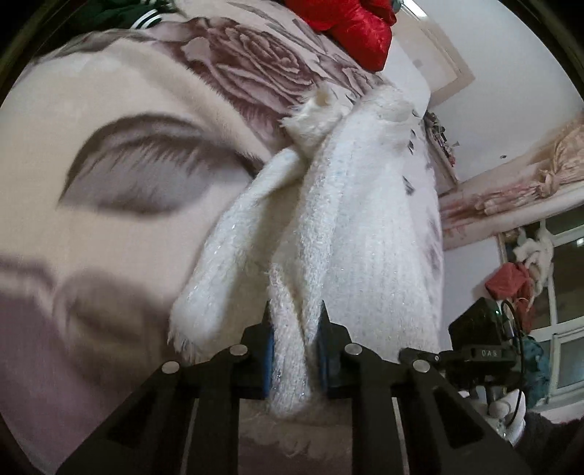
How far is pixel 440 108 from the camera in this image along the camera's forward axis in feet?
3.669

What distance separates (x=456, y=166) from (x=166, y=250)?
2.099 metres

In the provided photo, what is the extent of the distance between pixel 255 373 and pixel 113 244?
0.153 metres

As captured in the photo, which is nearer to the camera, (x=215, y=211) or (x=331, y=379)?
(x=331, y=379)

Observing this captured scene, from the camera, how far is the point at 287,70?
34.6cm

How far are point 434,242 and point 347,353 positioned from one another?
619mm

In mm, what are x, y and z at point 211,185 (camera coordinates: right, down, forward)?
(-83, -64, 204)

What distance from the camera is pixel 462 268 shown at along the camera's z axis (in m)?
1.167

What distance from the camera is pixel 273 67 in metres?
0.321

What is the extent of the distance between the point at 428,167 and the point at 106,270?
3.200 ft

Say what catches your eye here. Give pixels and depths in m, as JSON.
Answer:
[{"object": "floral blanket", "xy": [109, 227], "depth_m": 0.134}]

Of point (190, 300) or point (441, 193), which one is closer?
point (190, 300)

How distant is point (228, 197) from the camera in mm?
214

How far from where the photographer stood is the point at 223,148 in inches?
8.65

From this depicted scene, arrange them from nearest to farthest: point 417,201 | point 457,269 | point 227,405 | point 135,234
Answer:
point 227,405 < point 135,234 < point 417,201 < point 457,269

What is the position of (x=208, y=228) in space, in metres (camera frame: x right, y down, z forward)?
(-0.080, -0.019, 0.194)

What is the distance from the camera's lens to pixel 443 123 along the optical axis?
1.207 m

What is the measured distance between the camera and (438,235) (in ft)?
1.965
